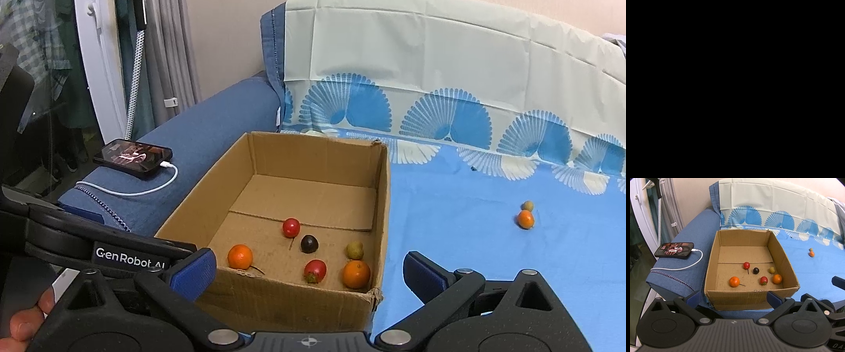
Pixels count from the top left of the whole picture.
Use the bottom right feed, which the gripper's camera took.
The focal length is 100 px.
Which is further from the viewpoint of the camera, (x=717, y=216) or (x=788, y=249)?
(x=717, y=216)

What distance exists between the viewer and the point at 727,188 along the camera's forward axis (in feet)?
1.83

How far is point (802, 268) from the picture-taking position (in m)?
0.46

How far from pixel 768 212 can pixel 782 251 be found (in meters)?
0.46

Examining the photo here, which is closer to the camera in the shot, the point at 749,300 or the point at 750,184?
the point at 749,300

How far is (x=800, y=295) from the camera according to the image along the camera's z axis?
1.189 feet

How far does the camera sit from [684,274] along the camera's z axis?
10.89 inches

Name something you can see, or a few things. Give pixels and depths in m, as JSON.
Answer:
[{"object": "cherry tomato", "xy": [746, 265], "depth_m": 0.423}, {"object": "small green fruit", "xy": [810, 249], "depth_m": 0.544}, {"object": "phone", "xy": [674, 250], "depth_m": 0.306}, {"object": "cardboard box", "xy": [748, 298], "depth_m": 0.274}, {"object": "blue cloth", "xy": [811, 271], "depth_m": 0.440}, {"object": "greenish fruit", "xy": [771, 270], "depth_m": 0.403}]

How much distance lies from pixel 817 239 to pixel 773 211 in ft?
1.60

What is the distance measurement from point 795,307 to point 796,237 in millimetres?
764

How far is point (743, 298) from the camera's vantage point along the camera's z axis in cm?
27.3

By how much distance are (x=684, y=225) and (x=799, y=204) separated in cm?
116.9

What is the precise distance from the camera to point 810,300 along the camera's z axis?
7.7 cm

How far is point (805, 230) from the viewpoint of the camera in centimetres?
69.4

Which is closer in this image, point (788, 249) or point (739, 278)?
point (739, 278)

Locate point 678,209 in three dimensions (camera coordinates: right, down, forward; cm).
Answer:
(-58.9, -61.1, 78.5)

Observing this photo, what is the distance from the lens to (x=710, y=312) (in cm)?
32.8

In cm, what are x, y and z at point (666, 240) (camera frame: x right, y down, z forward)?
(-60.0, -24.3, 70.6)
